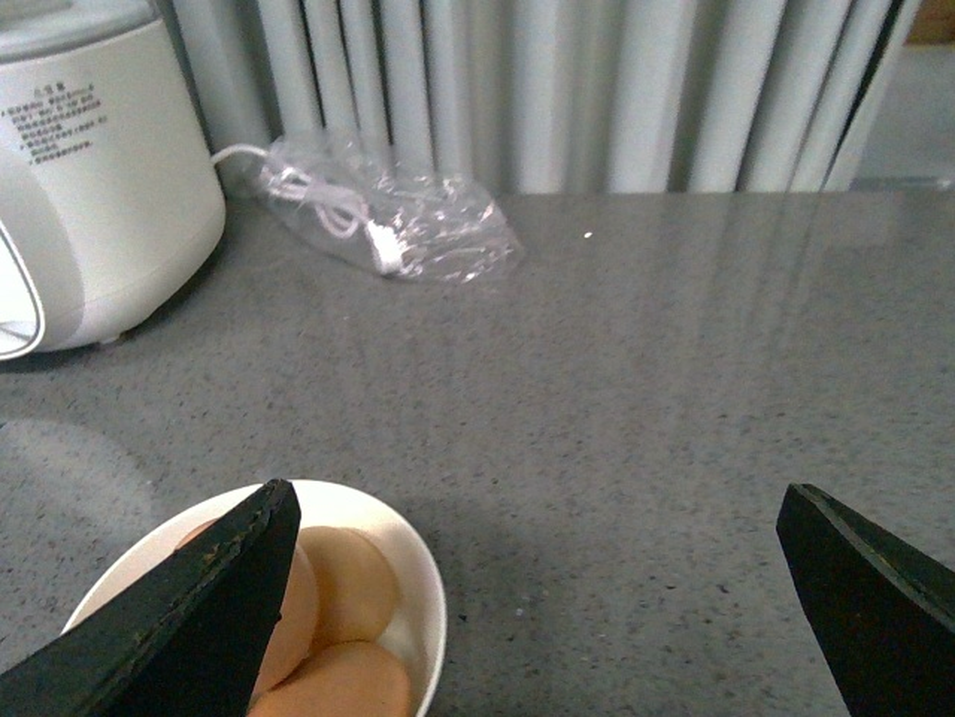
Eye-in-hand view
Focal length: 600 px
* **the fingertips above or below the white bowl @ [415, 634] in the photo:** above
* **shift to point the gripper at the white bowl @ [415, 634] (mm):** 29 left / 106 down
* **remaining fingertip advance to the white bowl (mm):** 50
